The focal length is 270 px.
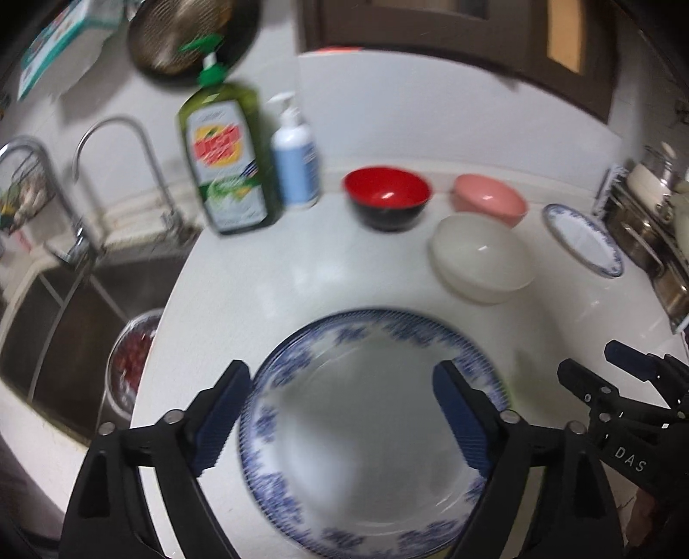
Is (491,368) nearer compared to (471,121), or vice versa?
(491,368)

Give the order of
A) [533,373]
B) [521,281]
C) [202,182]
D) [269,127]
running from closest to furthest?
1. [533,373]
2. [521,281]
3. [202,182]
4. [269,127]

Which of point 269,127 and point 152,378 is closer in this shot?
point 152,378

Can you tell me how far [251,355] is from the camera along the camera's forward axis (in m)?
0.23

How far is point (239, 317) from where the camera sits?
0.26 metres

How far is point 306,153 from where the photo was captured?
321 millimetres

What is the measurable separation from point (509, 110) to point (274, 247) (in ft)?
1.47

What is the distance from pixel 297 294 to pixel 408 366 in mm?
139

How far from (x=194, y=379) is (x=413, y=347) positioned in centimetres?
20.4

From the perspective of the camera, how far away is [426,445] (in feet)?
0.55

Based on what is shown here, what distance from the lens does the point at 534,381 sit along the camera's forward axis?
0.652 feet

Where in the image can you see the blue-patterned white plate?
(370, 429)

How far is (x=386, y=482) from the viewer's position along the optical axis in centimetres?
15.0

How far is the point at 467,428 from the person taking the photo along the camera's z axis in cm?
7.3

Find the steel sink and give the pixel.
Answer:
[64,308]

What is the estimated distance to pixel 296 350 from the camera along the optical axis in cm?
20.4

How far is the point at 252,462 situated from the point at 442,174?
0.47 meters

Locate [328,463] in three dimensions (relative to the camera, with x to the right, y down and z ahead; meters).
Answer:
(-0.010, 0.122, 0.160)

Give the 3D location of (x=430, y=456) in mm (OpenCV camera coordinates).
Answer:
(66, 122, 162)

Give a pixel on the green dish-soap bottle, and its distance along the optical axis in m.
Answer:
(225, 159), 0.264 m
